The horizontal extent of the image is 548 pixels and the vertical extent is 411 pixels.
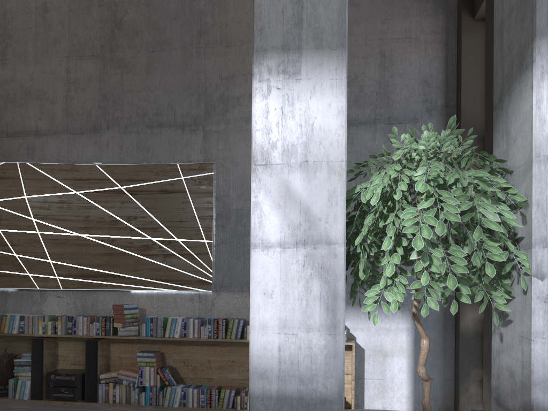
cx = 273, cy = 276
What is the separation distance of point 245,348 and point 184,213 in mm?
1743

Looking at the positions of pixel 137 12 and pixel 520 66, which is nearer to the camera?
pixel 520 66

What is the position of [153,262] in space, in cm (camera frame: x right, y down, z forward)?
(-143, -16, 557)

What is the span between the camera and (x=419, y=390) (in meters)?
5.22

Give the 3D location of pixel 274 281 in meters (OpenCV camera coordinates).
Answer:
(0.00, 0.02, 2.01)

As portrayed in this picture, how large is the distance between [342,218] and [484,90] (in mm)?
3987

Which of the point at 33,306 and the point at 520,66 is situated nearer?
the point at 520,66

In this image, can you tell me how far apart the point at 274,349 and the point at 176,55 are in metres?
4.80

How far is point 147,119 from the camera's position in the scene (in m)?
5.66

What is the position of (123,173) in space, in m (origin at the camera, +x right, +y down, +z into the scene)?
(-1.81, -1.24, 5.65)

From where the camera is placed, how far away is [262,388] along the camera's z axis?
201 centimetres

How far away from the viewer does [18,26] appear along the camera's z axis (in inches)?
232

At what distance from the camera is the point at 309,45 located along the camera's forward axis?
1997 millimetres

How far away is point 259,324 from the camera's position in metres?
2.02

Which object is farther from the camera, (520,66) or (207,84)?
(207,84)

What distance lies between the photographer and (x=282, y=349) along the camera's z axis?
200cm

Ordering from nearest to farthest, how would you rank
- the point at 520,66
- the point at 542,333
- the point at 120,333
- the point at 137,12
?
the point at 542,333 → the point at 520,66 → the point at 120,333 → the point at 137,12

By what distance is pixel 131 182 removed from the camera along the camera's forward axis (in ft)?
18.5

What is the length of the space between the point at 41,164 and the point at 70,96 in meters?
0.94

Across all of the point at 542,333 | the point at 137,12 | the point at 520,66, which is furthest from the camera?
the point at 137,12

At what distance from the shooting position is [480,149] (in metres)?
4.99

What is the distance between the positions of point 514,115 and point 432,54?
3.67 m

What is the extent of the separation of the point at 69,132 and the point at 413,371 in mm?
4997
